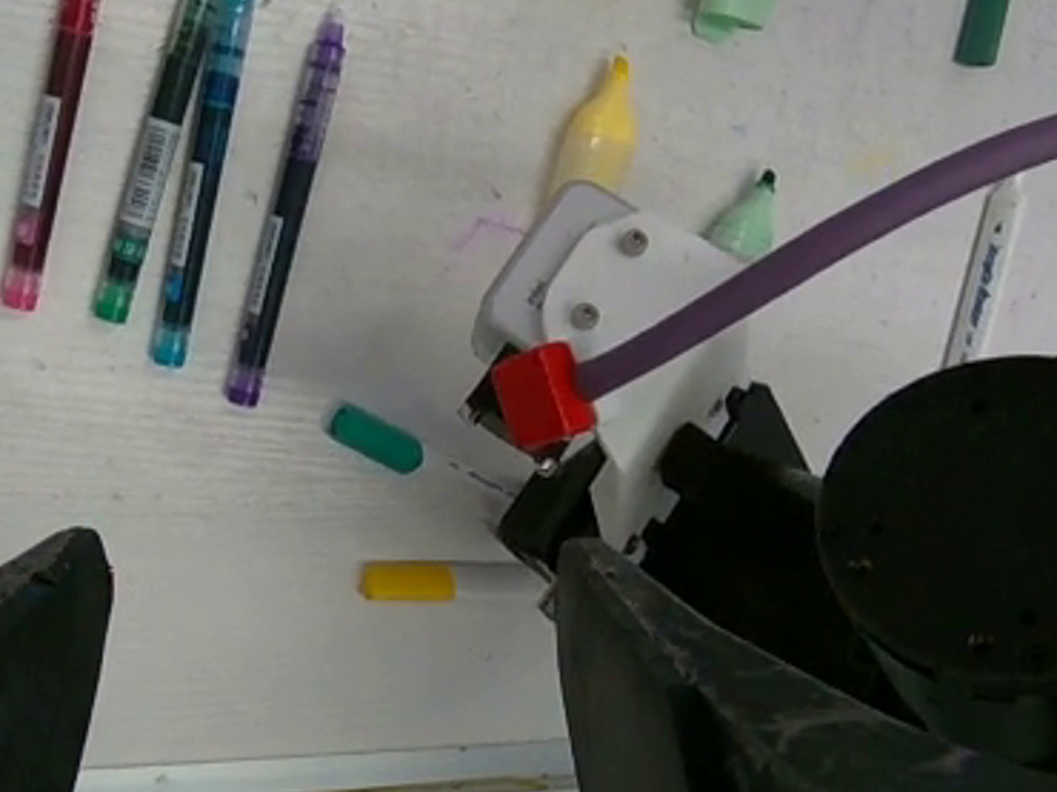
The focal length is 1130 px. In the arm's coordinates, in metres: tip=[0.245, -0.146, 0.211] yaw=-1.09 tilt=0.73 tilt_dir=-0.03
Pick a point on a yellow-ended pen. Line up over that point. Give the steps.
Yellow-ended pen: pixel (392, 581)
Where the gripper would land: (83, 328)
Error right in the picture ~ 0.095 m
Error up in the picture ~ -0.092 m
Picture right, in the arm's axes = (cos(yaw), sin(yaw)) = (cos(-1.09), sin(-1.09)) = (0.462, -0.887)
Picture up, in the arm's axes = (-sin(yaw), cos(yaw)) = (0.887, 0.462)
Move = error right * picture right + error up * picture up = 0.095 * (0.462, -0.887) + (-0.092) * (0.887, 0.462) = (-0.038, -0.127) m
New position = tip + move = (0.245, -0.146) + (-0.038, -0.127) = (0.207, -0.273) m
Distance to move = sqrt((-0.038)**2 + (-0.127)**2) = 0.133 m
Lined up before moving (within 0.02 m)? 0.133 >= 0.02, so no
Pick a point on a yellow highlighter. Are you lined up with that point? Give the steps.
Yellow highlighter: pixel (601, 135)
Where the gripper would land: (83, 328)
Error right in the picture ~ 0.162 m
Error up in the picture ~ 0.054 m
Picture right, in the arm's axes = (cos(yaw), sin(yaw)) = (cos(-1.09), sin(-1.09)) = (0.462, -0.887)
Picture up, in the arm's axes = (-sin(yaw), cos(yaw)) = (0.887, 0.462)
Move = error right * picture right + error up * picture up = 0.162 * (0.462, -0.887) + 0.054 * (0.887, 0.462) = (0.123, -0.119) m
New position = tip + move = (0.245, -0.146) + (0.123, -0.119) = (0.368, -0.265) m
Distance to move = sqrt(0.123**2 + (-0.119)**2) = 0.171 m
Lined up (within 0.02 m)? 0.171 >= 0.02, so no
